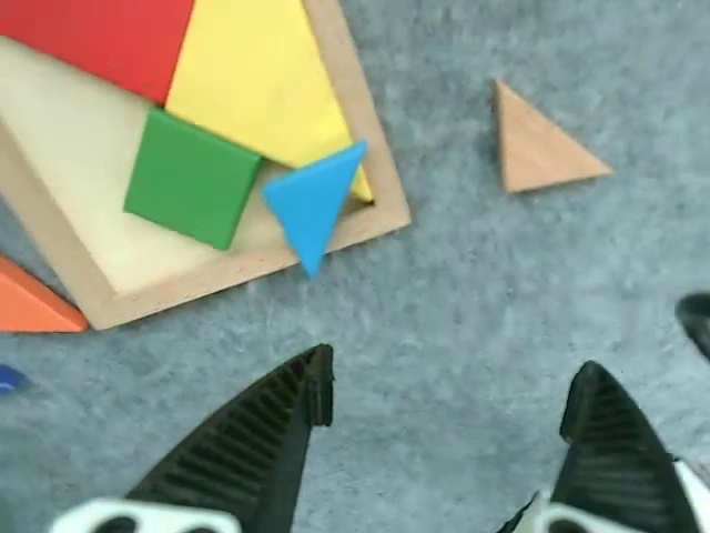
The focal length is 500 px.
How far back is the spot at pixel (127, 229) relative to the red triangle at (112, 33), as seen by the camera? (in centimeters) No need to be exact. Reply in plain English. Around 3 cm deeper.
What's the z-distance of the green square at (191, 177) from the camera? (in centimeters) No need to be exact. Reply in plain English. Maybe 16 cm.
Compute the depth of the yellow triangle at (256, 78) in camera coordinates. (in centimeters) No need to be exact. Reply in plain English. Around 14 cm.
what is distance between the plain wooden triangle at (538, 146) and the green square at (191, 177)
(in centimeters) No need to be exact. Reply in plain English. roughly 11 cm
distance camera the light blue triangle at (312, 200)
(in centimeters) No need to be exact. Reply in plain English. 15 cm.
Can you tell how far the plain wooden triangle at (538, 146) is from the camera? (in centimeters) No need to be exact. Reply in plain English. The depth is 15 cm.
